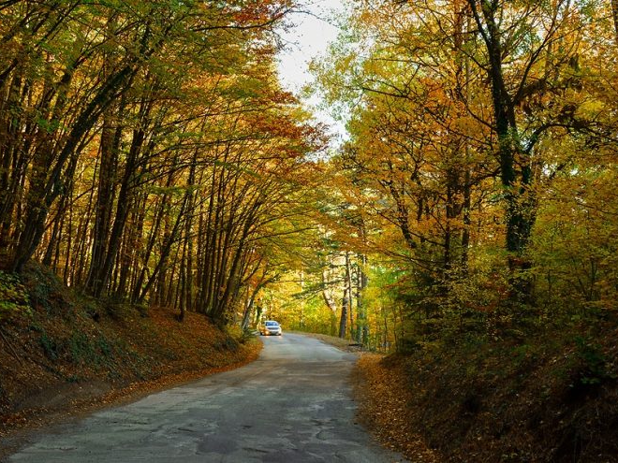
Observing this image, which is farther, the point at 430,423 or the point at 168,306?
the point at 168,306

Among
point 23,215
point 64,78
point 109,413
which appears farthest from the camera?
point 23,215

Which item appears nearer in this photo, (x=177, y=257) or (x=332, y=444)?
(x=332, y=444)

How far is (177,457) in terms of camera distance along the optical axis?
5.62 meters

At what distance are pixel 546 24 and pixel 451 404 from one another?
25.7 ft

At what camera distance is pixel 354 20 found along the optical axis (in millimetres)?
11596

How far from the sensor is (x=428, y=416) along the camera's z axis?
24.9ft

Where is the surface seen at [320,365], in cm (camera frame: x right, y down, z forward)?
(45, 509, 1824)

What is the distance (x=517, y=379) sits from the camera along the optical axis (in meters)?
6.04

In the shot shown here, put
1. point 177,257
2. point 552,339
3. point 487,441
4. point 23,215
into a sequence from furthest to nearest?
1. point 177,257
2. point 23,215
3. point 552,339
4. point 487,441

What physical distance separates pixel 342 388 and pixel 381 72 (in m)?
8.38

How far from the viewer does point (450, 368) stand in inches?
347

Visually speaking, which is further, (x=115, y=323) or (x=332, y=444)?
(x=115, y=323)

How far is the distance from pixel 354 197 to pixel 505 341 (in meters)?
6.71

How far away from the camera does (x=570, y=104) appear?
25.5 ft

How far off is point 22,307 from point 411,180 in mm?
9060

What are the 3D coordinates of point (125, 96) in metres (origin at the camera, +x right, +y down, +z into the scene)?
(-4.14, -3.05, 10.95)

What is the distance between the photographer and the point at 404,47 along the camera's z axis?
33.9 feet

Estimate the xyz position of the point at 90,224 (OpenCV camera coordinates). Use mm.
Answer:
(-7554, -259, 16763)

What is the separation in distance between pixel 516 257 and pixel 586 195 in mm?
2058

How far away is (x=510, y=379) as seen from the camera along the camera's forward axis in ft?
20.3

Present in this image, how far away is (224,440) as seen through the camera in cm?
654

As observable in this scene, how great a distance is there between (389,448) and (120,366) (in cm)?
719
